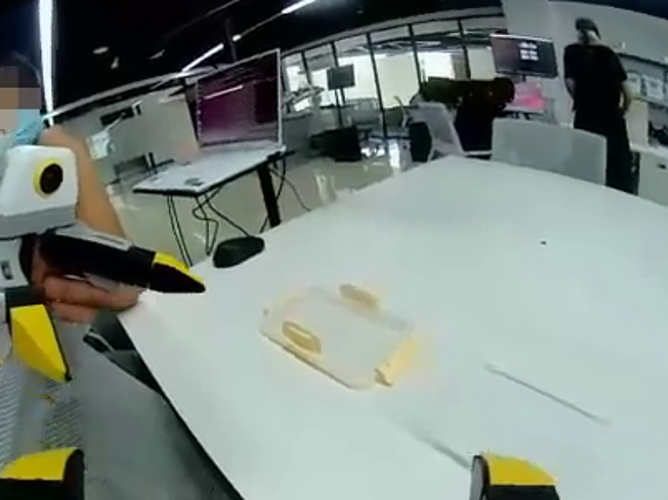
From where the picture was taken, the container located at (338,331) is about 40 cm away.
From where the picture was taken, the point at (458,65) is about 462 cm away.
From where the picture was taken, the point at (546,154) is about 99 cm away.
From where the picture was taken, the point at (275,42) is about 520 cm away.
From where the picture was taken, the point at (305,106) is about 531 cm away.
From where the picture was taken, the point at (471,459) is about 23 cm away.
